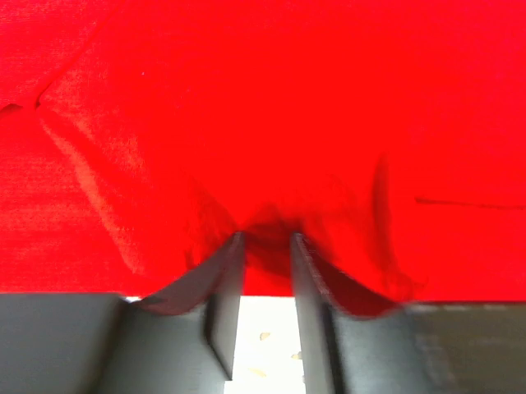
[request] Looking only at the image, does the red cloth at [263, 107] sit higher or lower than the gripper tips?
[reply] higher
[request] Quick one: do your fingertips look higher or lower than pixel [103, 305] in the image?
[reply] higher
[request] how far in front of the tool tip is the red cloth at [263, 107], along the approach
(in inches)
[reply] 1.5 inches
